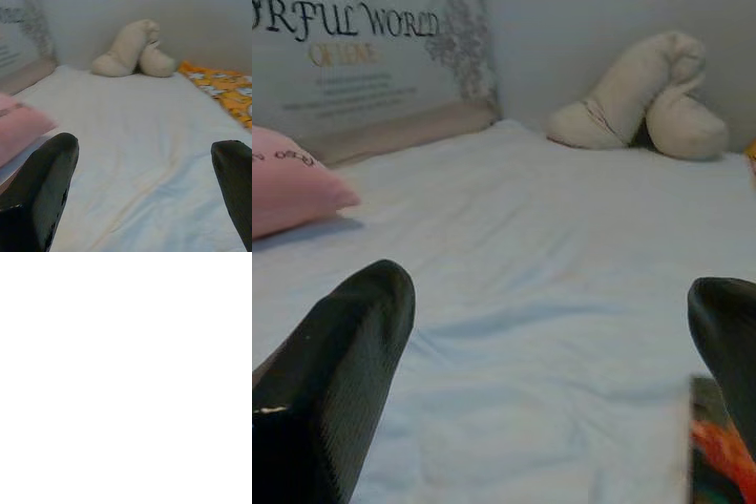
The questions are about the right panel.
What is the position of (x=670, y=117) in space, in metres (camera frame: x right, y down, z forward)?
(0.408, -0.328, 1.023)

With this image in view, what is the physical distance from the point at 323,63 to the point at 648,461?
90.2 centimetres

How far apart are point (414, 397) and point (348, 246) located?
0.936 ft

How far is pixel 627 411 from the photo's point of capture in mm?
323

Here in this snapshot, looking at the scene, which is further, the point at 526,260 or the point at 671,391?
the point at 526,260

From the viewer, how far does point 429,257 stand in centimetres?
54.1

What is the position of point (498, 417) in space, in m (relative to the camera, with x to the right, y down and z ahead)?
(-0.004, 0.123, 0.318)

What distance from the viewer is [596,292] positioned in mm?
480

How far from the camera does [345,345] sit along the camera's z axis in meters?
0.067

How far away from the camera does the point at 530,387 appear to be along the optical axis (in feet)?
1.131

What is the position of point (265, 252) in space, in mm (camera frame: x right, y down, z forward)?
(-293, 1, 536)

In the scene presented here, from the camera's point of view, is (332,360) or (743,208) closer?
(332,360)

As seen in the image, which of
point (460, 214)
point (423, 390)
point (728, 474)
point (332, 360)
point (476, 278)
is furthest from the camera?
point (460, 214)

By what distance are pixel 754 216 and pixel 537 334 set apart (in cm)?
51.6

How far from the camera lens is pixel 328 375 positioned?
0.204ft

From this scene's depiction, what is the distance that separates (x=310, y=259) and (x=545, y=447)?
0.370m

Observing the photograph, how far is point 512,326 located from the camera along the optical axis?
0.416m

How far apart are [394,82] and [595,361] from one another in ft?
2.939

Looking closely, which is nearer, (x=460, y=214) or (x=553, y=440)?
(x=553, y=440)

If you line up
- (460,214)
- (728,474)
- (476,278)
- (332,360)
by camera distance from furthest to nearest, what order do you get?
(460,214), (476,278), (728,474), (332,360)

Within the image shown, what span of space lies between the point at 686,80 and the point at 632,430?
3.180 ft

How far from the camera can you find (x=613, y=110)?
1.085 metres

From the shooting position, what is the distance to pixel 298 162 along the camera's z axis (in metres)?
0.552
